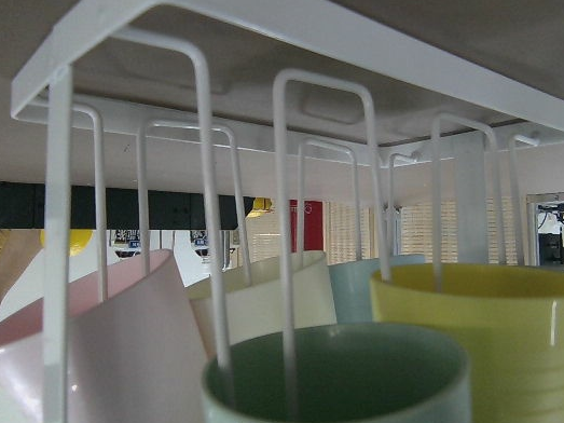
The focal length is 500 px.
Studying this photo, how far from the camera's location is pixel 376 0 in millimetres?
128

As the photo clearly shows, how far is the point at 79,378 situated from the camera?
17.1cm

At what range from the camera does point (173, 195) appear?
62.9 cm

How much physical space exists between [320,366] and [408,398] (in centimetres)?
2.9

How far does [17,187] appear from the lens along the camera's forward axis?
514 mm

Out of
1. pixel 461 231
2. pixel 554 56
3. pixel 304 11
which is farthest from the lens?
pixel 461 231

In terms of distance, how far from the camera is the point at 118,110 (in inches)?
8.62

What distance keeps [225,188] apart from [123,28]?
46.6 cm

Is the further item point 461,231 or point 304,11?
point 461,231

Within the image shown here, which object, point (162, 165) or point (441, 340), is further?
point (162, 165)

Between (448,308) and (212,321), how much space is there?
0.333 ft

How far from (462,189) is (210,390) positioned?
0.20 metres

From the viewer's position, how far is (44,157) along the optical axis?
1.194 feet

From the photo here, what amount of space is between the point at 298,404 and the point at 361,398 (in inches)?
0.88

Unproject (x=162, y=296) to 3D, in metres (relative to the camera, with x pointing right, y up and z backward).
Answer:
(-0.045, -0.032, -0.193)

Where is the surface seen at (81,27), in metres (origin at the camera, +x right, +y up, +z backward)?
(-0.049, 0.045, -0.124)

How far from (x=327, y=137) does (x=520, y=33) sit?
16.0cm

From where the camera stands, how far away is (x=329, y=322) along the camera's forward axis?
0.23 metres

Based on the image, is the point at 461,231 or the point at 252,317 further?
the point at 461,231

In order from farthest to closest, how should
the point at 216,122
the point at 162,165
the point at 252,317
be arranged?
the point at 162,165, the point at 216,122, the point at 252,317

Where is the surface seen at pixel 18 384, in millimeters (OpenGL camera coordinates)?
(-90, -59, -177)

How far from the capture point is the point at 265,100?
0.730 ft

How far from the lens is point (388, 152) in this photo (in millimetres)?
333
